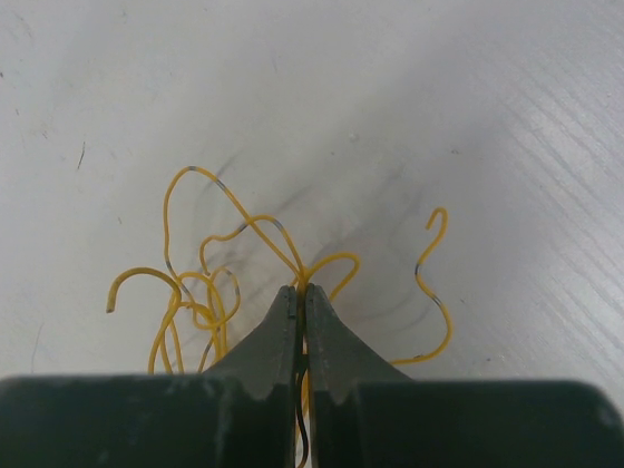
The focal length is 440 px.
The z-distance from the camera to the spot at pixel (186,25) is 176 millimeters.
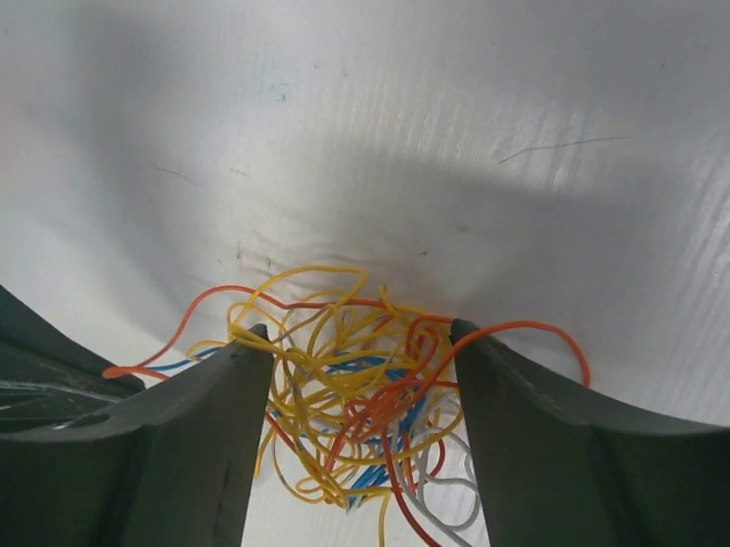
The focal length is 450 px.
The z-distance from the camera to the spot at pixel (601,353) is 133 millimeters.
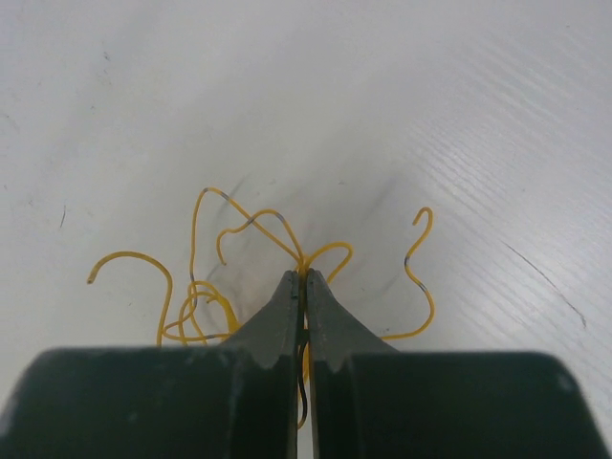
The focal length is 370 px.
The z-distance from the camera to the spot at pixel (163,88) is 198 millimeters.
